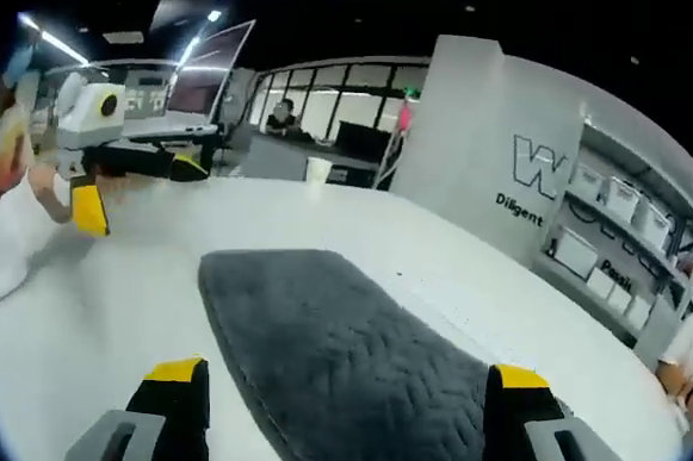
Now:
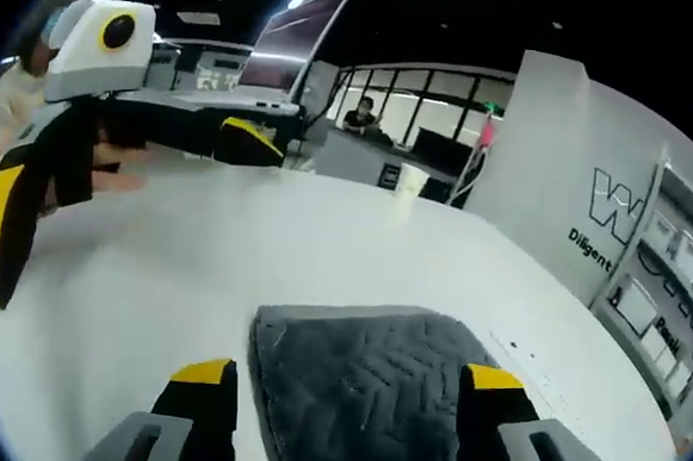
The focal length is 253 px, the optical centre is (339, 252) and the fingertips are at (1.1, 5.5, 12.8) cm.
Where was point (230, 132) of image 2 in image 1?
[178, 165]
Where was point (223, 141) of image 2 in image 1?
[173, 169]
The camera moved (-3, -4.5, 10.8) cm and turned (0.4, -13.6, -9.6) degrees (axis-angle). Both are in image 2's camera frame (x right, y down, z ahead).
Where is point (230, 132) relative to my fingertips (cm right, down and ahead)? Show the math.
In image 1: (178, 165)
Lens distortion: too large to triangulate
Depth by eye: about 13.7 cm
Right of the camera: about -6.9 cm
Down from the camera: about -7.6 cm
Offset = (right, down, depth) - fingertips = (-6.9, -7.6, 13.7) - (1.1, 5.5, 12.8) = (-8.0, -13.1, 0.9) cm
Between the fingers? no
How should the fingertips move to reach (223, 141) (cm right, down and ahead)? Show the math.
In image 1: (173, 169)
Lens distortion: too large to triangulate
Depth by eye: about 13.8 cm
Right of the camera: about -7.4 cm
Down from the camera: about -7.1 cm
Offset = (right, down, depth) - fingertips = (-7.4, -7.1, 13.8) - (1.1, 5.5, 12.8) = (-8.5, -12.6, 1.0) cm
Between the fingers? no
